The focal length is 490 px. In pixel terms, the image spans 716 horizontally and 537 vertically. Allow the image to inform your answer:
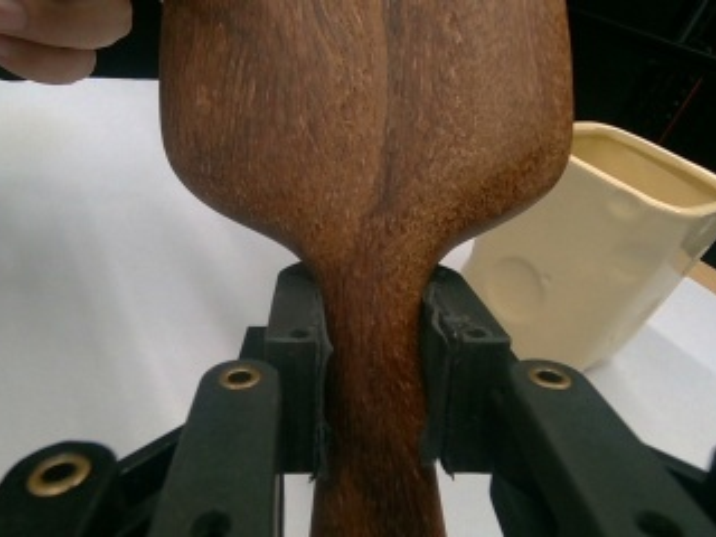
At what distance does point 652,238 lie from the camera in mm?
200

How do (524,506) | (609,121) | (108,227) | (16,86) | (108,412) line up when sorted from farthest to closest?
(609,121), (16,86), (108,227), (108,412), (524,506)

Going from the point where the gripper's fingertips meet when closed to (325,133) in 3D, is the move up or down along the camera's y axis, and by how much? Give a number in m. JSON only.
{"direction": "up", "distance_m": 0.030}

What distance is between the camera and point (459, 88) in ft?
0.277

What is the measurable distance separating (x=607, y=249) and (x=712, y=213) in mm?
41

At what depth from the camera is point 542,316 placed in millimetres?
237

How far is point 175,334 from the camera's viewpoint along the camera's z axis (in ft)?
0.730

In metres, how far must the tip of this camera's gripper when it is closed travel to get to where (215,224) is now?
0.208

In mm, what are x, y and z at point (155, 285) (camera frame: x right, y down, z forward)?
(-105, 9, 244)

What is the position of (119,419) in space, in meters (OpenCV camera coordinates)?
(-0.093, 0.059, 0.183)

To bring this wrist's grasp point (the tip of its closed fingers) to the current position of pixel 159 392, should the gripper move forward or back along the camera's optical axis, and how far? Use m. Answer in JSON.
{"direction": "forward", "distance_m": 0.084}

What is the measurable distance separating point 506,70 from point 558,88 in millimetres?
11

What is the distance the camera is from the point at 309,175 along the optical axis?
8.4 centimetres

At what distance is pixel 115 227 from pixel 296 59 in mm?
231

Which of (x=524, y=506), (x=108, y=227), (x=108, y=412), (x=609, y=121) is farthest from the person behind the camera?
(x=609, y=121)

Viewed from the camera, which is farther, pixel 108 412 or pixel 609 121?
pixel 609 121

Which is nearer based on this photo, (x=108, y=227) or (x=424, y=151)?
(x=424, y=151)

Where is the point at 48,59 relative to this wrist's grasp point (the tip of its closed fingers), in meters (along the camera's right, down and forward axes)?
(-0.110, -0.080, 0.050)

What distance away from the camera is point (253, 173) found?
83mm

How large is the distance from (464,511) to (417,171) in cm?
15.8

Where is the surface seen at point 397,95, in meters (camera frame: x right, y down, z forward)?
(0.007, -0.030, 0.083)

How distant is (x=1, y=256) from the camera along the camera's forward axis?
0.232 metres

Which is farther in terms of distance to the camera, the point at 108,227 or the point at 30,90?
the point at 30,90

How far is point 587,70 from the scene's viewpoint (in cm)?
146.6

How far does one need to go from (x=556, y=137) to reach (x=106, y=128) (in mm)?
358

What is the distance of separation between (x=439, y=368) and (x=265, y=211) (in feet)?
0.129

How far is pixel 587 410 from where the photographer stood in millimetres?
64
